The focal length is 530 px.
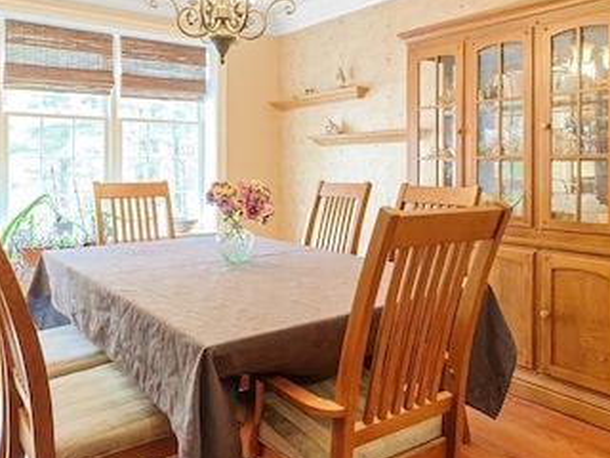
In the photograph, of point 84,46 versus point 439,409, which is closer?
point 439,409

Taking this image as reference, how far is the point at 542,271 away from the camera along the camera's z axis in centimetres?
272

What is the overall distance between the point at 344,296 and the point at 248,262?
0.65m

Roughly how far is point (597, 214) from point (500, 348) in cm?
111

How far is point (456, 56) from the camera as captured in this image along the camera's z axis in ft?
9.80

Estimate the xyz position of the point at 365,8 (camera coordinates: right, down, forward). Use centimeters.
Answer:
(47, -176, 407)

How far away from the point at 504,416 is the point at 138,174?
3243 millimetres

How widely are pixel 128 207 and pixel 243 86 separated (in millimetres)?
2214

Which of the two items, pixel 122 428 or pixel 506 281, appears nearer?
pixel 122 428

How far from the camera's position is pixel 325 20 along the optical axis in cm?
440

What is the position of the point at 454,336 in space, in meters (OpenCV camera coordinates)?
(0.41, 0.29, 1.51)

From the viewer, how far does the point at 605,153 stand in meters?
2.48

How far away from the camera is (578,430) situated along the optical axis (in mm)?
2545

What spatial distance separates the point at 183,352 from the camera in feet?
4.42

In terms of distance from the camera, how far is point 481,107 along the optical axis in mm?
2938

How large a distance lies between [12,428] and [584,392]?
2402mm

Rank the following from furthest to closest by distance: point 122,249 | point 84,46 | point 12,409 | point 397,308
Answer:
point 84,46
point 122,249
point 12,409
point 397,308

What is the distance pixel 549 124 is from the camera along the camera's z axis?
2.66 m

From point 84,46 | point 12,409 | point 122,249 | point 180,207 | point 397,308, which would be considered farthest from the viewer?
point 180,207

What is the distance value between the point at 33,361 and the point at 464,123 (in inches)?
97.4

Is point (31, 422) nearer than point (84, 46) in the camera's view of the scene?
Yes

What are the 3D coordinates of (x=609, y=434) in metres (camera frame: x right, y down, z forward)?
(1.34, 0.89, 2.51)

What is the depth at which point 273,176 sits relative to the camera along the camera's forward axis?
200 inches
